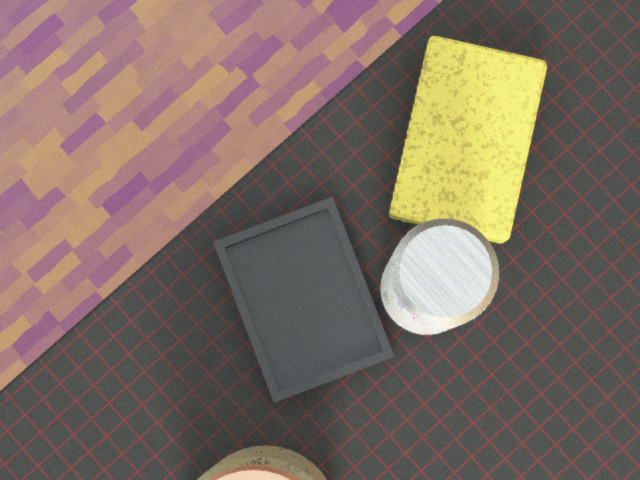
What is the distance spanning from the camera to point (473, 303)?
0.694 m

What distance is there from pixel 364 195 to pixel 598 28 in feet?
0.558

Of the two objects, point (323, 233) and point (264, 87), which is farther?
point (264, 87)

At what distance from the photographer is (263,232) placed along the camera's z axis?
0.822 metres

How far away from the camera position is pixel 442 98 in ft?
2.675

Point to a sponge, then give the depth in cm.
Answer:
(468, 137), 81.3 cm

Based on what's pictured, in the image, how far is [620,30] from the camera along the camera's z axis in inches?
33.22

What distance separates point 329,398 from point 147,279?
0.413 ft

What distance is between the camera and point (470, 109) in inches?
32.07

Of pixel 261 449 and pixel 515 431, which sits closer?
pixel 261 449

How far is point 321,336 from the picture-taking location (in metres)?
0.823

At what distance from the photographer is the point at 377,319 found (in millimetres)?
817

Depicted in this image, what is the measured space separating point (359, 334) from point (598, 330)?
0.453 feet

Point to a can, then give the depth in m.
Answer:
[439, 277], 0.695 m

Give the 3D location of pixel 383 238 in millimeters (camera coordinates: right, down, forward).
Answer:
(37, -1, 832)

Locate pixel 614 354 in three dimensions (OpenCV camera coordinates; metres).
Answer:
(0.170, 0.066, 0.825)

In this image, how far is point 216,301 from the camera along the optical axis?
0.829 meters

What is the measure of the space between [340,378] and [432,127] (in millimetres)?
153
